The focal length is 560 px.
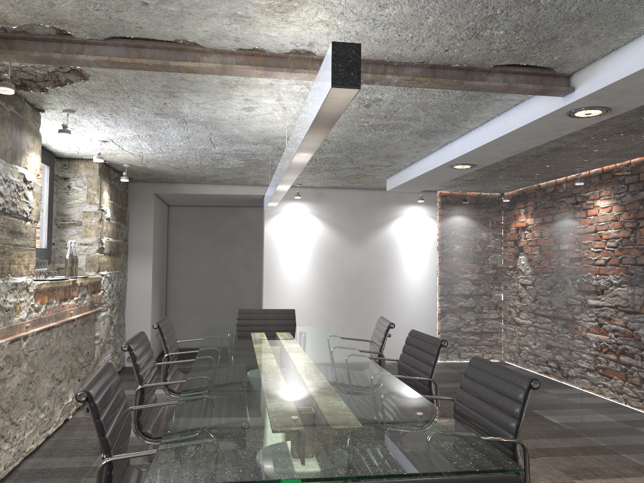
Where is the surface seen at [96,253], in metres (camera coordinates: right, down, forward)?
(-2.08, 0.11, 5.14)

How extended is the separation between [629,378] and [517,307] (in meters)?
1.48

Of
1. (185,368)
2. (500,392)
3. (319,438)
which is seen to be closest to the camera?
(319,438)

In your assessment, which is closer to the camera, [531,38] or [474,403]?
[474,403]

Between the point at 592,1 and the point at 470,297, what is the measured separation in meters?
4.33

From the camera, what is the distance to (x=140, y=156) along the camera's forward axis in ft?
16.4

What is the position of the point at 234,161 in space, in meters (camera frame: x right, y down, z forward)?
(-0.81, -0.74, 5.16)

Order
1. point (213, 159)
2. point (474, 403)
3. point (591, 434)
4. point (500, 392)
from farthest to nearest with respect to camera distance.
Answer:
1. point (213, 159)
2. point (591, 434)
3. point (474, 403)
4. point (500, 392)

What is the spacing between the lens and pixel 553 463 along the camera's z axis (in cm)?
342

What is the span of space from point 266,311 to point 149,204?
8.96 feet

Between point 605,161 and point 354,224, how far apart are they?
11.2 ft

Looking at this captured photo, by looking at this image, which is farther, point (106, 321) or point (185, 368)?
point (185, 368)

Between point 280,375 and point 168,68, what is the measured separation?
1447 millimetres

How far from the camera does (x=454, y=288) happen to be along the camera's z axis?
646cm

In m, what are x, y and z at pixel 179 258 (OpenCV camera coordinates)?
(-2.01, 0.24, 7.88)

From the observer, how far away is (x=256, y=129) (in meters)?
3.94

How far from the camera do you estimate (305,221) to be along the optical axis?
22.3ft

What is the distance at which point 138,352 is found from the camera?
103 inches

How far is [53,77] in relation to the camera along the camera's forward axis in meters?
2.95

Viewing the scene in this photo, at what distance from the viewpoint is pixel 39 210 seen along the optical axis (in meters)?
3.51

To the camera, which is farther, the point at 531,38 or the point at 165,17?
the point at 531,38

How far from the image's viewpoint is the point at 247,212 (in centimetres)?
805

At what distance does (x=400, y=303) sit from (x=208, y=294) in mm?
2773
